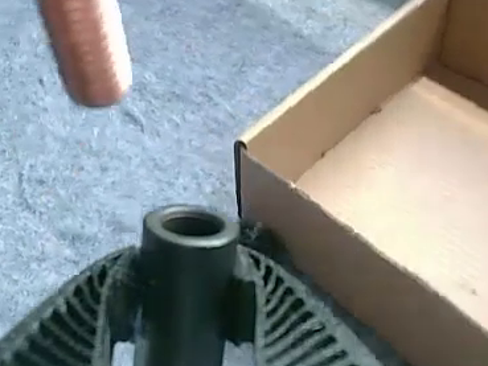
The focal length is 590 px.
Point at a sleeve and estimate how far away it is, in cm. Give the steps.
Location: (183, 327)
Edges: (140, 301), (228, 307)
Size in the image = √((228 − 140)² + (307 − 301)²) = 88 px
Physical size ≈ 1.7 cm
Distance from the camera = focal length × physical size / size in the image = 590 × 1.7 / 88 = 11.4 cm
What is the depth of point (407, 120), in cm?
29.7
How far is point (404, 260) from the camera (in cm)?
24.6
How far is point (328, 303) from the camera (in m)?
0.237
